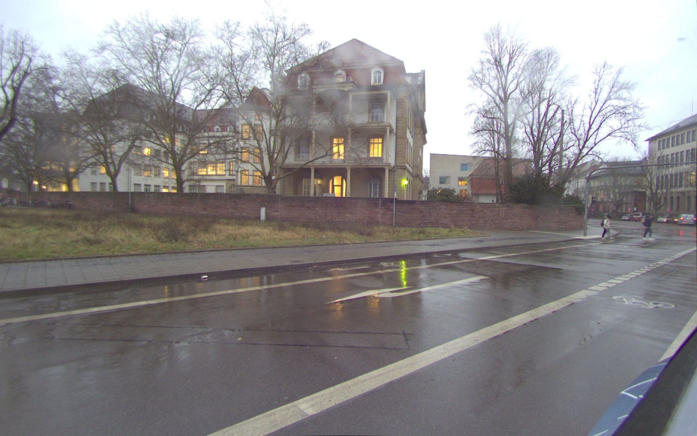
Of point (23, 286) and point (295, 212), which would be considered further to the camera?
point (295, 212)

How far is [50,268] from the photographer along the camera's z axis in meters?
7.78

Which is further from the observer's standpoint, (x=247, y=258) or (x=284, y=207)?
(x=284, y=207)

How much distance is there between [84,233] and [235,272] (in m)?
7.03

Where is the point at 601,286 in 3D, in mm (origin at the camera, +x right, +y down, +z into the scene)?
(5553, 1509, 7761)

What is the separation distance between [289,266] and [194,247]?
3462 mm

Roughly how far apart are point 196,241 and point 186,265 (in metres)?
3.82

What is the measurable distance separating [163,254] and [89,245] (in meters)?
2.36

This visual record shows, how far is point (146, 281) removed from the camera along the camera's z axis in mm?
7517

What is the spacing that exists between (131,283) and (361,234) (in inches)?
465

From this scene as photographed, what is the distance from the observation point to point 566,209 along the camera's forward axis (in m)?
35.2

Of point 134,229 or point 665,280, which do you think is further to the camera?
point 134,229

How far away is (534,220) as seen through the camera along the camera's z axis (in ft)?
108

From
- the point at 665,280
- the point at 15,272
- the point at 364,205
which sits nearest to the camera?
the point at 15,272

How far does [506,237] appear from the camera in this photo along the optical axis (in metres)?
20.9

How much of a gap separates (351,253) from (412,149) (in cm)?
4262

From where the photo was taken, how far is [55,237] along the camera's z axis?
1082 centimetres

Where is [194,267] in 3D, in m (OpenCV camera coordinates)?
(-3.59, 1.24, 8.66)

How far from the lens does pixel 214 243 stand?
12263 millimetres

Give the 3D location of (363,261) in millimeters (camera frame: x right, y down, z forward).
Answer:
(627, 1444, 11412)

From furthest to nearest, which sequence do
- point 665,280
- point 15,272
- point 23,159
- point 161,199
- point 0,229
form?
1. point 23,159
2. point 161,199
3. point 0,229
4. point 665,280
5. point 15,272

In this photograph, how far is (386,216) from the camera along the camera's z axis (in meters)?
30.7

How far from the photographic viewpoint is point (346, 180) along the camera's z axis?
4465 cm
